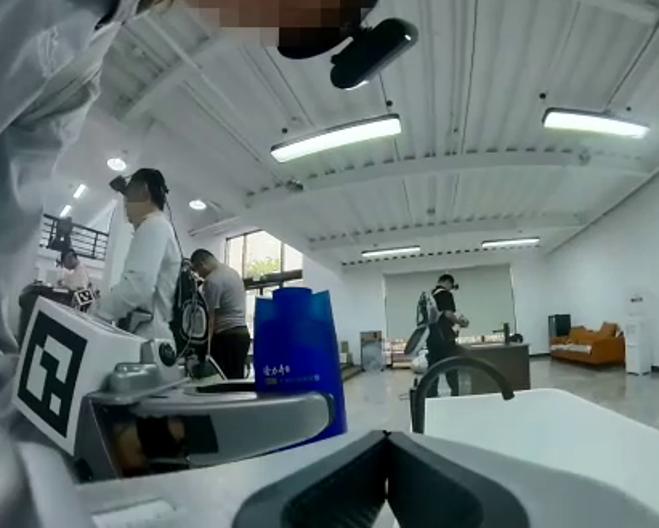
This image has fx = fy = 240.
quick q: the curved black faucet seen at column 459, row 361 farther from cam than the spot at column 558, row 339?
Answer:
no
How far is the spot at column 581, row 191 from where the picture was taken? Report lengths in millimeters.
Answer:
Around 2506 mm.
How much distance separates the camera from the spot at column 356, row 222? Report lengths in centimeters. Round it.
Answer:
Close to 432 cm.
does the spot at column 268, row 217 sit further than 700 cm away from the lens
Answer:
no
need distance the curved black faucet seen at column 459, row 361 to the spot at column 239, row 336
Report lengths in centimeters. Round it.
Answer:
About 196 cm, straight-line.
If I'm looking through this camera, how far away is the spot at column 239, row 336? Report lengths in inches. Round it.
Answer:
The depth is 79 in.
